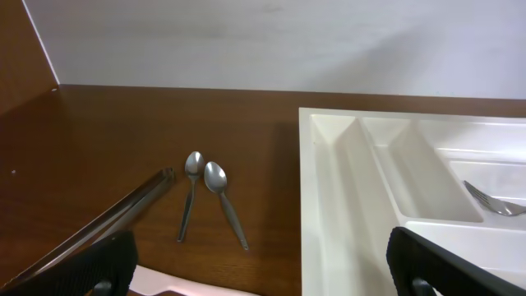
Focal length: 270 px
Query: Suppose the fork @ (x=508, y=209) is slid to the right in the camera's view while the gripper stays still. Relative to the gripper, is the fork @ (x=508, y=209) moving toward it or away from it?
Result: away from it
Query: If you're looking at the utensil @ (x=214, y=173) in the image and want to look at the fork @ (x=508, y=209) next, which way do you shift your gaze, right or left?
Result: right
